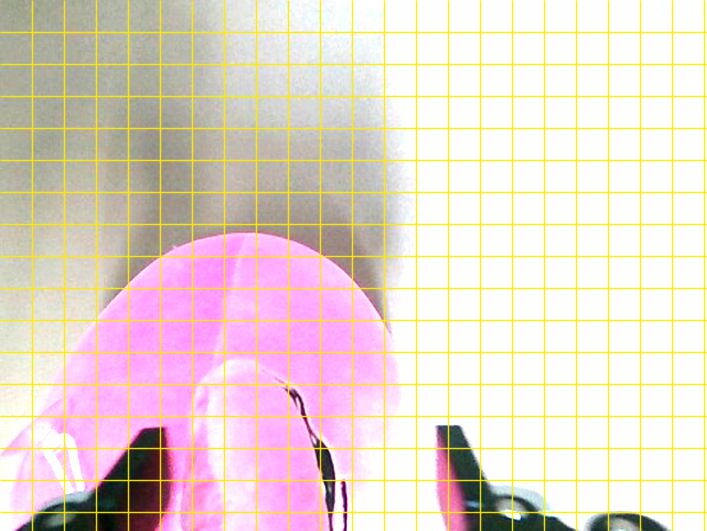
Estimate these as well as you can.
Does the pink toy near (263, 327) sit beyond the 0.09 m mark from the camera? yes
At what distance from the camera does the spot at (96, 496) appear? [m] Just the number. 0.119
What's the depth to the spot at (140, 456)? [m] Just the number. 0.137
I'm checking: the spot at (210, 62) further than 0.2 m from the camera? yes
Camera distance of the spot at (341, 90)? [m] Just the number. 0.295
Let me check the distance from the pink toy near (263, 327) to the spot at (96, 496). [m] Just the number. 0.071
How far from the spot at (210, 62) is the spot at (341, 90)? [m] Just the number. 0.073
